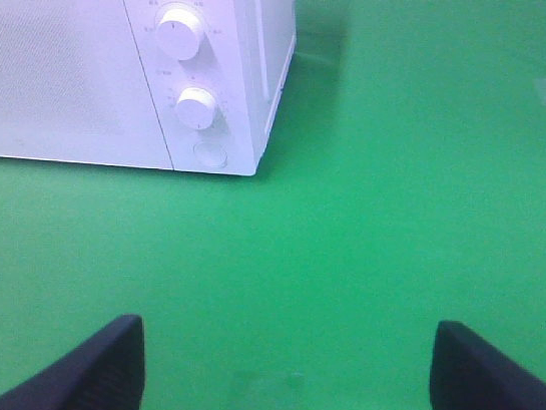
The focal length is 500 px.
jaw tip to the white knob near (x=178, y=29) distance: 34.1 centimeters
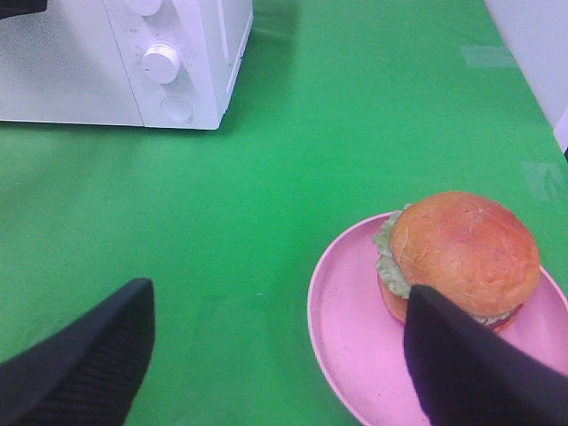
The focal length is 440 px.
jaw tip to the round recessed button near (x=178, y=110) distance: 42.0 centimeters
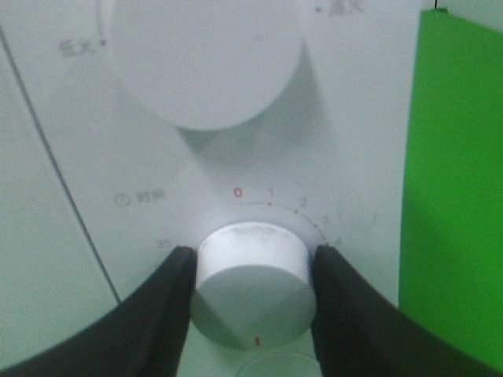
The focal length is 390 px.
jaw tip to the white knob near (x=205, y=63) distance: 6.9 centimeters
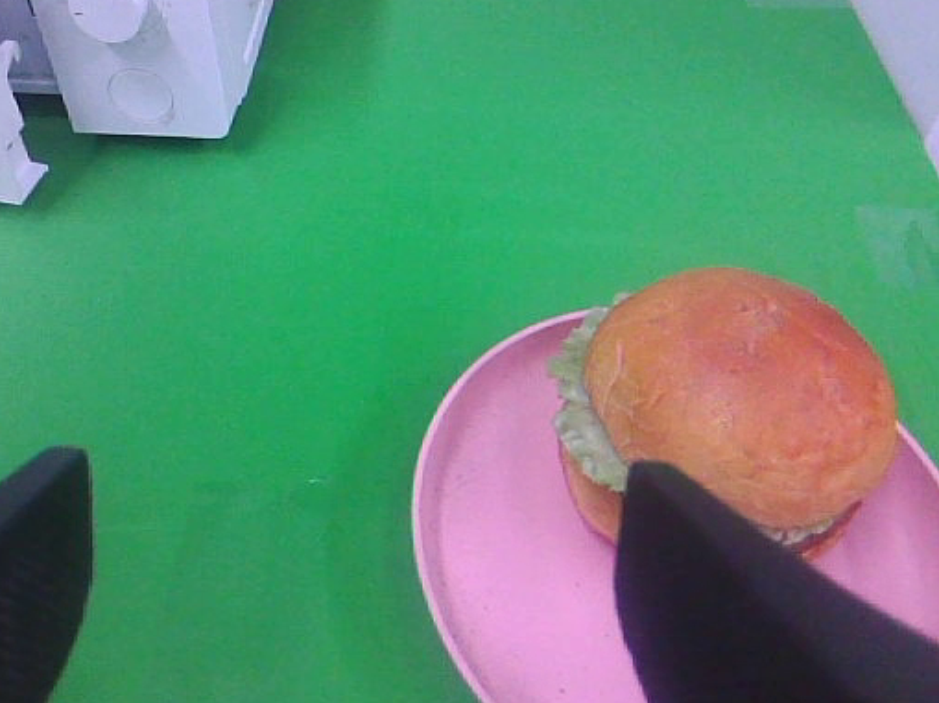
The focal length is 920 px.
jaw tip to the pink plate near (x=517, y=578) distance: 26.3 centimeters
